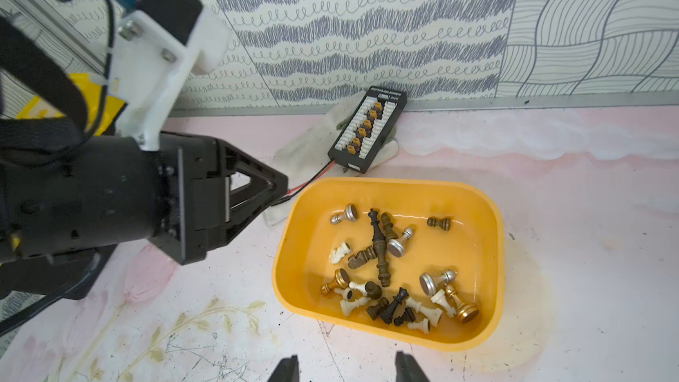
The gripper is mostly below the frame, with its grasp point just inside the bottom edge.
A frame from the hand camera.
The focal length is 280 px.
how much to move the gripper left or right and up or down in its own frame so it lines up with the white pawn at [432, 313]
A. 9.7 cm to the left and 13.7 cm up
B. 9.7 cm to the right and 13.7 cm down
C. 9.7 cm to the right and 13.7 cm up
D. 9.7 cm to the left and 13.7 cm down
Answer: B
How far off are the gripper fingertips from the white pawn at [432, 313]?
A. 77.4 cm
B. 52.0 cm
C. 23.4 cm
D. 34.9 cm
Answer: C
